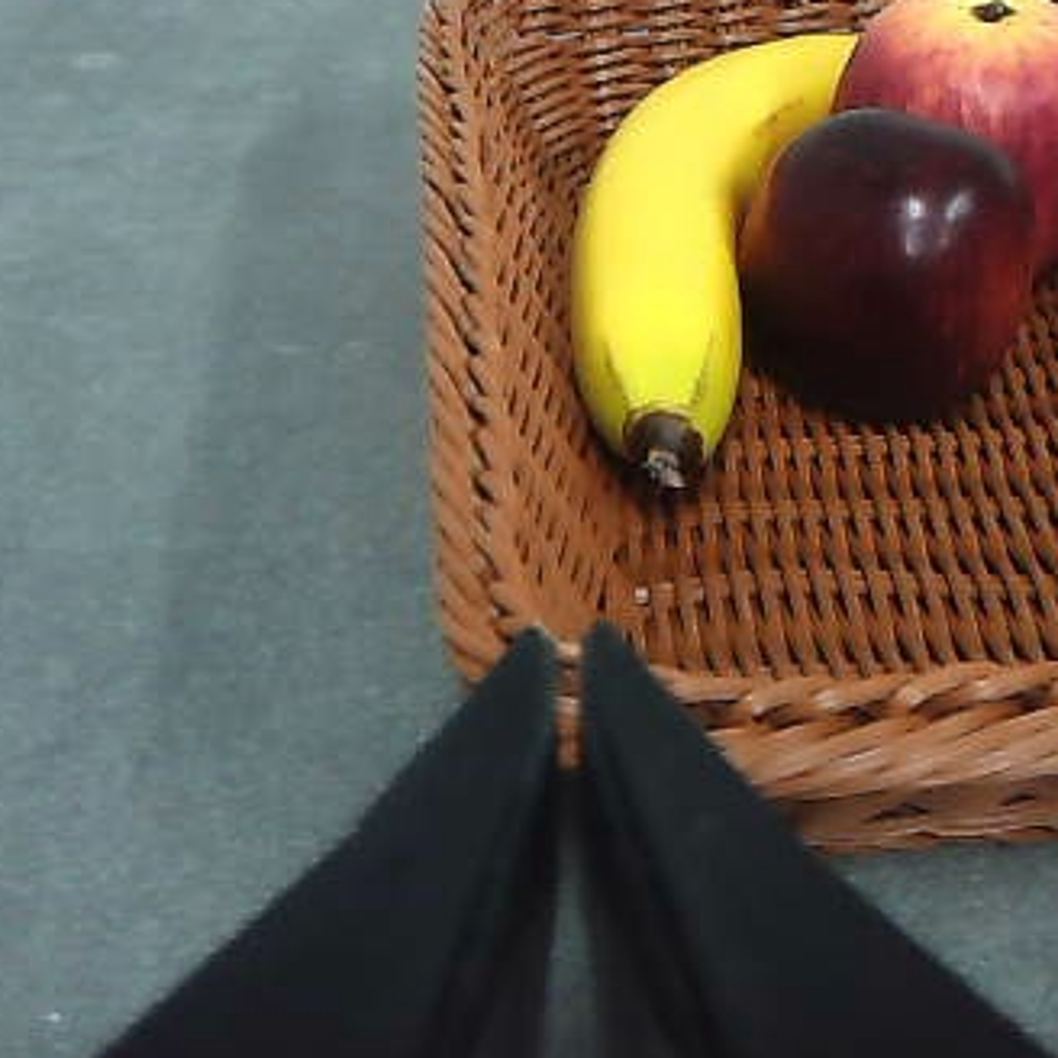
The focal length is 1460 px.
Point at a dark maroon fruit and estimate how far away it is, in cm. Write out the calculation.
Pixel: (891, 256)
Edges: (831, 407), (940, 124)
Apparent size = √((940 - 831)² + (407 - 124)²) = 303 px
Physical size ≈ 6.5 cm
Depth = focal length × physical size / apparent size = 1460 × 6.5 / 303 = 31.3 cm
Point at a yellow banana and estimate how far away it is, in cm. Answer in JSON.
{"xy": [672, 233], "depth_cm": 31.7}
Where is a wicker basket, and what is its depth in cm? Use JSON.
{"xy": [998, 672], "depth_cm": 19.4}
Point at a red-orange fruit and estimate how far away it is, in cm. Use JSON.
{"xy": [995, 85], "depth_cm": 33.4}
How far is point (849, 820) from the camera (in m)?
0.229
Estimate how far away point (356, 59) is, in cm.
52.7
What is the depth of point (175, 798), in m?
0.252
